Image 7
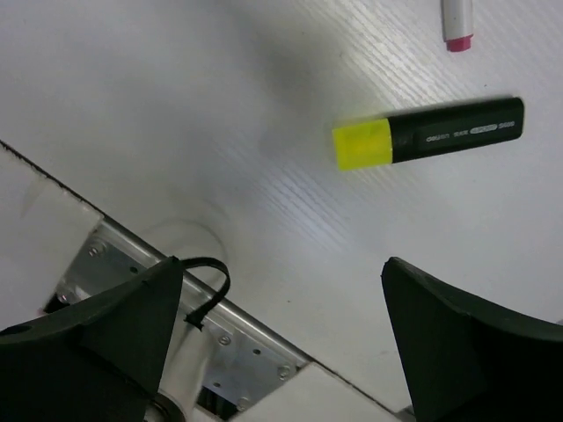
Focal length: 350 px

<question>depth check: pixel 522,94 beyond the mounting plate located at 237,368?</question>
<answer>nope</answer>
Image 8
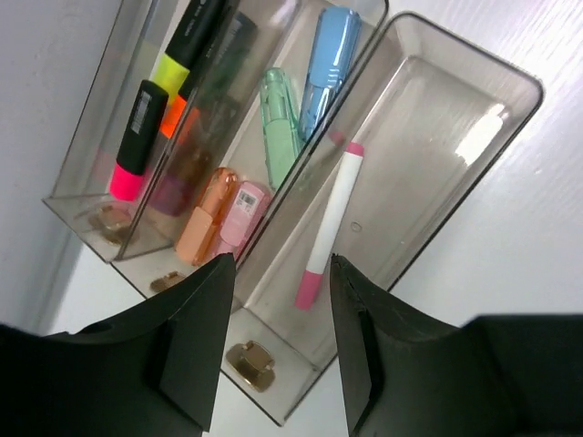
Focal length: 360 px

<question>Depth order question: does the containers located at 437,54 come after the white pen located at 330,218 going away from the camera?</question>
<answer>nope</answer>
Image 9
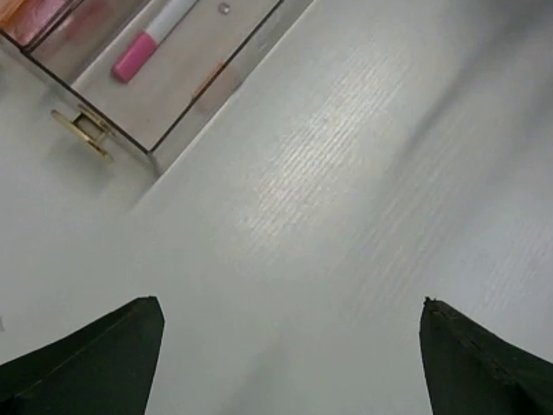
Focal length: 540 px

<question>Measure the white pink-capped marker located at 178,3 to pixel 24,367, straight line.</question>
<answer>30.0 centimetres</answer>
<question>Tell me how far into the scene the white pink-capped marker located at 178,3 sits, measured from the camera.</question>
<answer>35.1 centimetres</answer>
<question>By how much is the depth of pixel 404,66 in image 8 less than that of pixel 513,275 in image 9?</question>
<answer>13.1 centimetres</answer>
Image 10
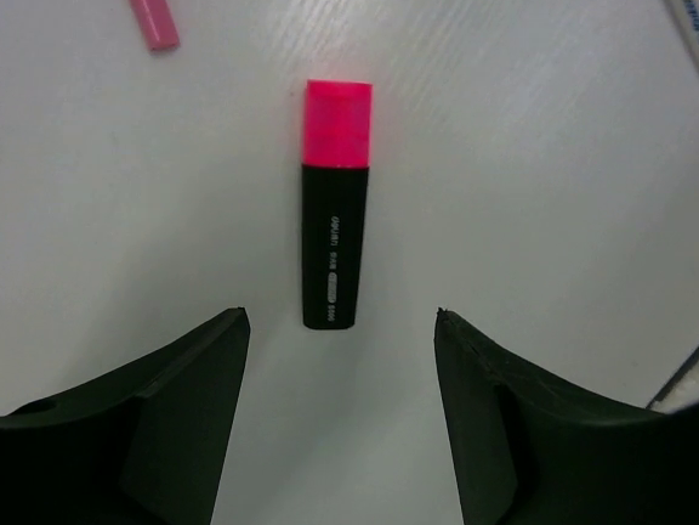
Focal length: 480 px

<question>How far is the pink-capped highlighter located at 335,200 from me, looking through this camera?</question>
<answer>19.1 centimetres</answer>
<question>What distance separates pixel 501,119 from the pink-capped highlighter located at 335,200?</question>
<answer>8.0 centimetres</answer>
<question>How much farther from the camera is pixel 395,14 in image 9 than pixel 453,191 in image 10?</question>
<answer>16.2 centimetres</answer>
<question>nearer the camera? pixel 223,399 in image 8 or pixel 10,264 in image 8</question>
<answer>pixel 223,399 in image 8</answer>
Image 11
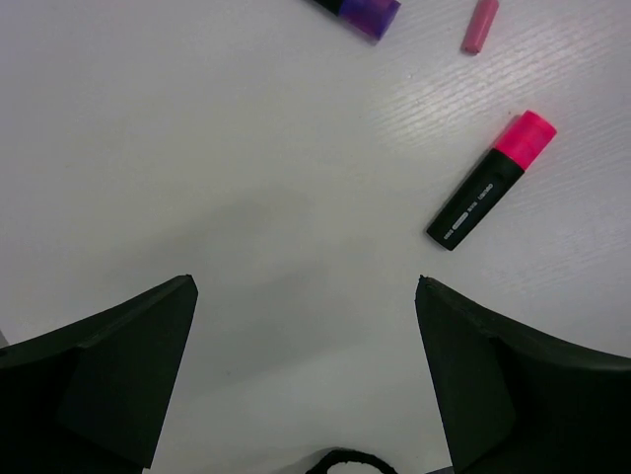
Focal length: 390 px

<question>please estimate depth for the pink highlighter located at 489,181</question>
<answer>25.8 centimetres</answer>
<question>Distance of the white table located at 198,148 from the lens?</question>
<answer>28.3 centimetres</answer>
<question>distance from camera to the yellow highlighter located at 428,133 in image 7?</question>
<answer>19.4 centimetres</answer>
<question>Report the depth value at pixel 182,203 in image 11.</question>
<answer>29.2 centimetres</answer>
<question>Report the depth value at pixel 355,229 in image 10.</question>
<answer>19.7 centimetres</answer>
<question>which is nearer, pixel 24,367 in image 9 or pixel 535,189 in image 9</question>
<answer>pixel 24,367 in image 9</answer>
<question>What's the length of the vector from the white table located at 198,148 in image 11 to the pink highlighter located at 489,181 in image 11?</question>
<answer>20.6 centimetres</answer>
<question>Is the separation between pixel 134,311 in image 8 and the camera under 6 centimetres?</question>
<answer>nope</answer>
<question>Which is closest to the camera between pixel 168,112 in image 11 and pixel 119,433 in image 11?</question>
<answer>pixel 119,433 in image 11</answer>
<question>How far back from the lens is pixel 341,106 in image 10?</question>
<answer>18.0 centimetres</answer>
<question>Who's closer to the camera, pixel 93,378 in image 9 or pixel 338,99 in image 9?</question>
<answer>pixel 93,378 in image 9</answer>
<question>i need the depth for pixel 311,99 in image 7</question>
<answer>20.1 centimetres</answer>
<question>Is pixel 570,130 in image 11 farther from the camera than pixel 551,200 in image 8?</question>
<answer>yep</answer>
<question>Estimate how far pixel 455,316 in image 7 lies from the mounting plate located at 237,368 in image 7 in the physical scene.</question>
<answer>21.7 centimetres</answer>
